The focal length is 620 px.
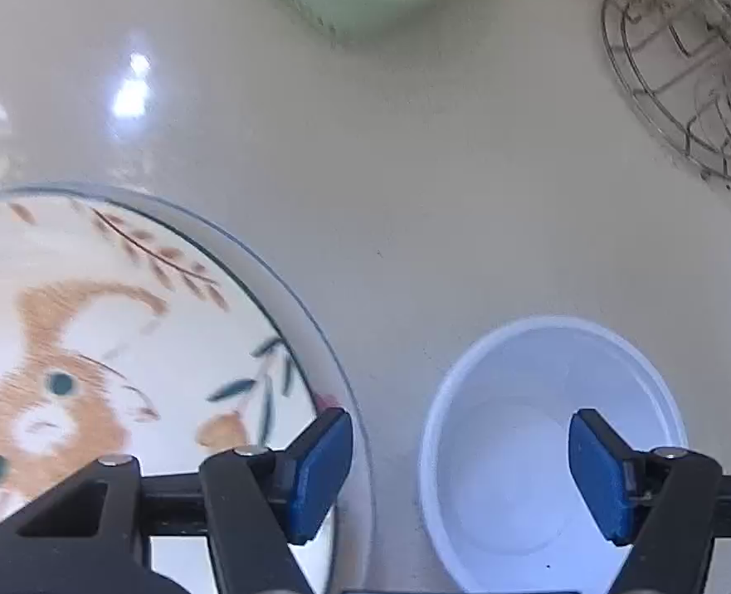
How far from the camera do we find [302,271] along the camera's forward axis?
0.26 metres

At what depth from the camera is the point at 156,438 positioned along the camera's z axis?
19.9cm

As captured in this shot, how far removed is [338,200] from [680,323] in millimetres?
195

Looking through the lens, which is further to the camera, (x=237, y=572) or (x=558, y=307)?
(x=558, y=307)

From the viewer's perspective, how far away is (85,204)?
191 mm

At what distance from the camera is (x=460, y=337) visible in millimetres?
270

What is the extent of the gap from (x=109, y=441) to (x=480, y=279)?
6.81 inches

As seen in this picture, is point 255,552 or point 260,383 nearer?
point 255,552

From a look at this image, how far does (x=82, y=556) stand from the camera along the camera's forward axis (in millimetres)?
68

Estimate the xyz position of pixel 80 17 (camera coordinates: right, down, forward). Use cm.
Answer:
(-14.3, -13.2, 26.0)

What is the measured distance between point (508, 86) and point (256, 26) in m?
0.14

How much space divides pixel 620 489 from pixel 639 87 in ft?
1.09

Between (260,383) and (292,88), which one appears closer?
(260,383)

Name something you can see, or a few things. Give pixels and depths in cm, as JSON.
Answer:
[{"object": "painted plate", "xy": [49, 363], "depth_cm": 19.5}, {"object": "bench", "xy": [464, 156], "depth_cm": 29.9}, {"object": "white bowl", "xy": [551, 455], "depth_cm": 26.5}]

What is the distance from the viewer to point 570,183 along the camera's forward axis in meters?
0.31

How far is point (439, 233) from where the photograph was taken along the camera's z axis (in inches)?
11.10

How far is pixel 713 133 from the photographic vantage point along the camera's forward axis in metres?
0.36

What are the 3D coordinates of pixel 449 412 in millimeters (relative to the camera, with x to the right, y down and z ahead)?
(32, 46, 245)
